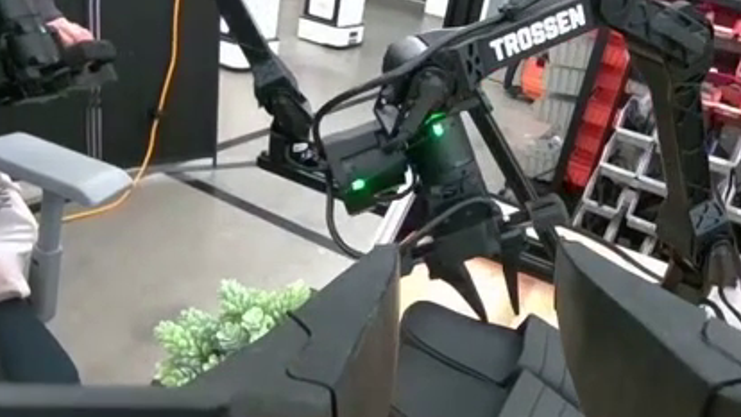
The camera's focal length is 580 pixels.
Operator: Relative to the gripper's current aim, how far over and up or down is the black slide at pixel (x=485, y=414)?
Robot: 1.8 inches right, 12.5 inches down.
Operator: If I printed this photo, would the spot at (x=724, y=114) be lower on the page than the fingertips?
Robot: No.
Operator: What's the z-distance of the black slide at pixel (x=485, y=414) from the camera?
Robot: 19.5 inches.
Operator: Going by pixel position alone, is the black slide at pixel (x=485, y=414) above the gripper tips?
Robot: No.
